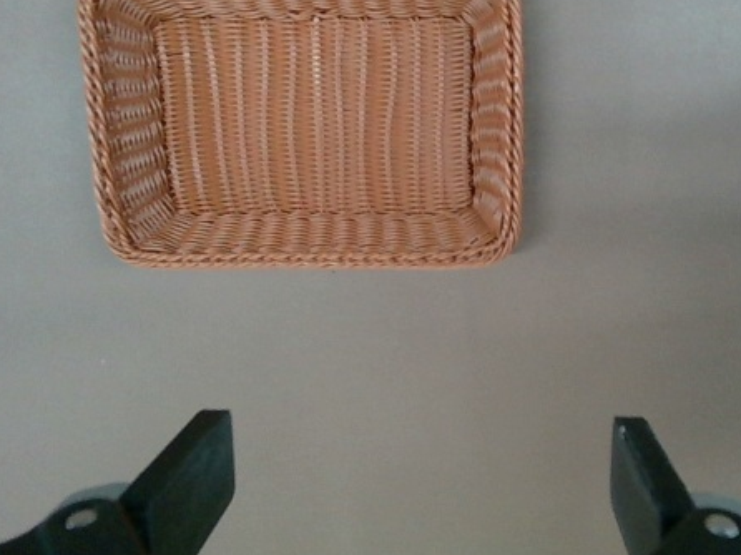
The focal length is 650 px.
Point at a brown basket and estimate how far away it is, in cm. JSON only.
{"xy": [294, 113], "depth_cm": 57.4}
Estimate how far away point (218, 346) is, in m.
0.611
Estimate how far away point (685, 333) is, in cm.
62.8
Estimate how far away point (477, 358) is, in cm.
62.4
